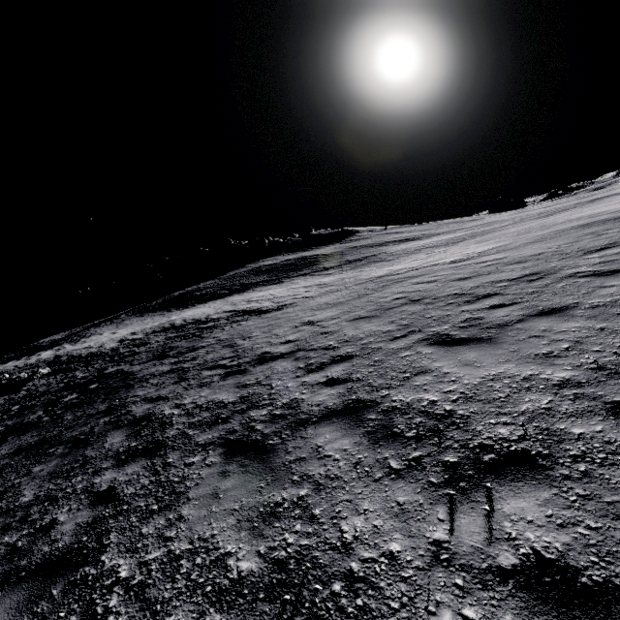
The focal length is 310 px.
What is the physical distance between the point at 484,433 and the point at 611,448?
99 centimetres

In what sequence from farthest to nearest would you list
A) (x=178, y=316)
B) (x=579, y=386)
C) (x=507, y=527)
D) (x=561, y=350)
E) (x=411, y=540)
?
(x=178, y=316)
(x=561, y=350)
(x=579, y=386)
(x=411, y=540)
(x=507, y=527)

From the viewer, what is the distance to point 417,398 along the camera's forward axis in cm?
438

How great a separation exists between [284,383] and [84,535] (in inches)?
150

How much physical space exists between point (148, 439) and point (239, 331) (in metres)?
8.38

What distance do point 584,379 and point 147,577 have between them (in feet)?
17.2

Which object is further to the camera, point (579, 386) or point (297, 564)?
point (579, 386)

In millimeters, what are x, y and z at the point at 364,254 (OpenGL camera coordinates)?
(7587, 7721, -42969)

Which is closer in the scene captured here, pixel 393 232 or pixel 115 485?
pixel 115 485

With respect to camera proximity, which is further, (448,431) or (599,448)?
(448,431)

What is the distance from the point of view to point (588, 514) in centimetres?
224

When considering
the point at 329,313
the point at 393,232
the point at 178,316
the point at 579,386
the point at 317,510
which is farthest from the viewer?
the point at 393,232

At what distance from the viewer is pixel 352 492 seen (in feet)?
10.6

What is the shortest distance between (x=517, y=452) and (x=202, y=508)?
3600 mm

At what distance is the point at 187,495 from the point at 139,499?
909 mm

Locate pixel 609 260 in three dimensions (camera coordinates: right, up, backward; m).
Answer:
(7.30, 1.21, -7.54)

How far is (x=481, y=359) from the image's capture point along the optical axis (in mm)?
4801

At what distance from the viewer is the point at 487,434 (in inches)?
130

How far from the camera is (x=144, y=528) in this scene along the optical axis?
3.88 metres

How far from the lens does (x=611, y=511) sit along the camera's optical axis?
2205 mm

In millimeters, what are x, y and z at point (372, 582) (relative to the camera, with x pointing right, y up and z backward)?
(473, -2065, -2348)

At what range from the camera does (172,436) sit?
6.12m

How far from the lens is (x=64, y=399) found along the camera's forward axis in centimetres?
1317
